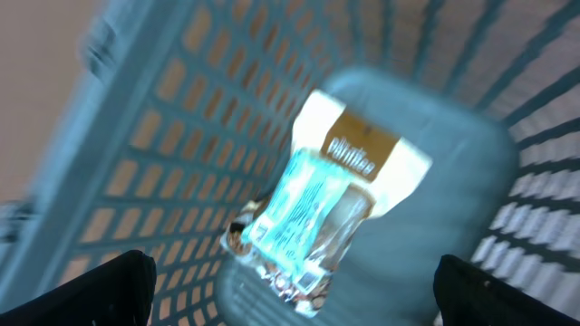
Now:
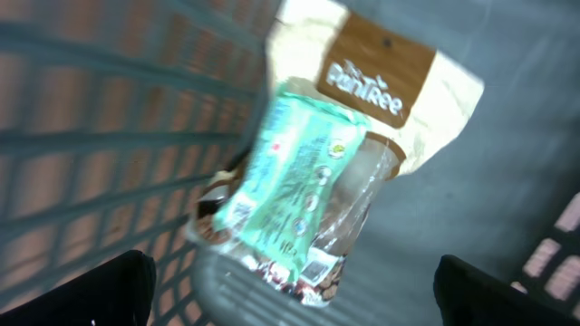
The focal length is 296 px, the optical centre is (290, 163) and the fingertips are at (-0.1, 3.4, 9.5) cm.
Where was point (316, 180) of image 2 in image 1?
[314, 211]
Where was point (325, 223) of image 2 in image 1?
[318, 243]
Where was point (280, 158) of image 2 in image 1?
[292, 194]
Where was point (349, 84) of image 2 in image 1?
[342, 151]
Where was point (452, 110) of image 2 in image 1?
[408, 175]
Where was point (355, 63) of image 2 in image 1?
[348, 139]
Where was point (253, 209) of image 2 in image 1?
[270, 227]
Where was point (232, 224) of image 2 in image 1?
[254, 237]
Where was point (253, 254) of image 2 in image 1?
[264, 265]
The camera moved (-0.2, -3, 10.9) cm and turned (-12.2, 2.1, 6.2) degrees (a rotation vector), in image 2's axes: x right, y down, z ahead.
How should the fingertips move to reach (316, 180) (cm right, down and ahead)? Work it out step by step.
Match in image 1: (314, 211)
Lens distortion: small
Without the rotation = (314, 211) rotated by (12.2, -2.1, -6.2) degrees = (304, 145)
Shift in y = 145 − 180 = -35 px
Pixels from centre = 145 − 163 = -18 px
Depth = (focal length × move down − pixels from centre × move ahead) / shift = (296 × (-3) − (-18) × 10.9) / (-35) = (-888 − (-196.2)) / (-35) = -691.8 / (-35) = 19.8 cm
Right of the camera = (x − centre x) × depth / focal length = (316 − 290) × 19.8 / 296 = 1.7 cm
Down from the camera = (y − centre y) × depth / focal length = (180 − 163) × 19.8 / 296 = 1.1 cm
Offset = (right, down, depth) − fingertips = (1.7, 1.1, 19.8) − (-0.1, 3.4, 9.5) = (1.8, -2.3, 10.3) cm
Would closing now pinch that exact spot? no
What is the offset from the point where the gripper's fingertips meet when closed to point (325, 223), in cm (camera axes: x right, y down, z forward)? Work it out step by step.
Match in image 1: (318, 243)
Lens distortion: small
Without the rotation = (318, 243) rotated by (12.2, -2.1, -6.2) degrees = (311, 175)
Shift in y = 175 − 223 = -48 px
Pixels from centre = 175 − 163 = 12 px
Depth = (focal length × move down − pixels from centre × move ahead) / shift = (296 × (-3) − 12 × 10.9) / (-48) = (-888 − 130.8) / (-48) = -1018.8 / (-48) = 21.2 cm
Right of the camera = (x − centre x) × depth / focal length = (325 − 290) × 21.2 / 296 = 2.5 cm
Down from the camera = (y − centre y) × depth / focal length = (223 − 163) × 21.2 / 296 = 4.3 cm
Offset = (right, down, depth) − fingertips = (2.5, 4.3, 21.2) − (-0.1, 3.4, 9.5) = (2.6, 0.9, 11.7) cm
Would closing now pinch that exact spot? no
